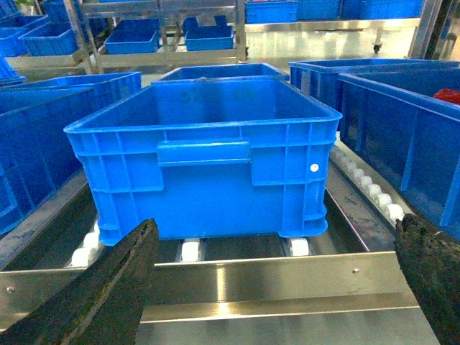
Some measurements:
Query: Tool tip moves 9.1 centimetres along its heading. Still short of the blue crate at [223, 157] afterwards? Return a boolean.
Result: True
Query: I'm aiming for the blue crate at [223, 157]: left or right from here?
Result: Left, judging by the image.
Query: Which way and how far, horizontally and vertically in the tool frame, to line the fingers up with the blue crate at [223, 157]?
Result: You'd move 2.4 centimetres left and 7.1 centimetres down.
